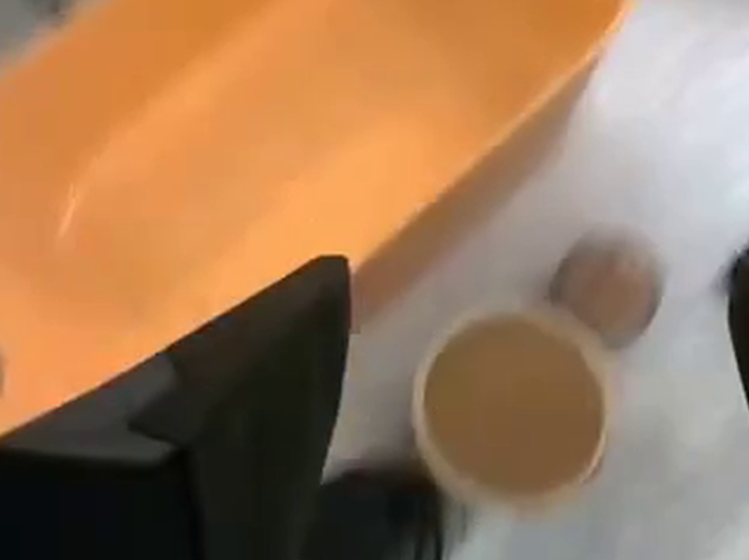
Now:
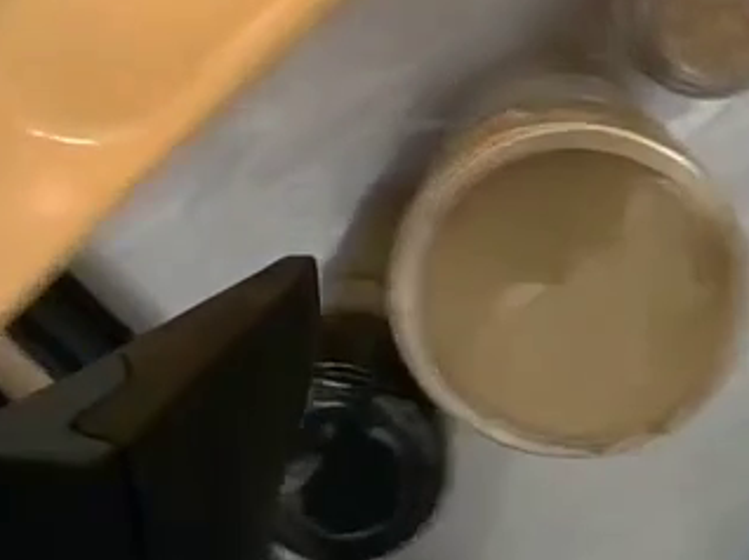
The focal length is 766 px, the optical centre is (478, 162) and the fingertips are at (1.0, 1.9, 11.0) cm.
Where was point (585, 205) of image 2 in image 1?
[529, 360]
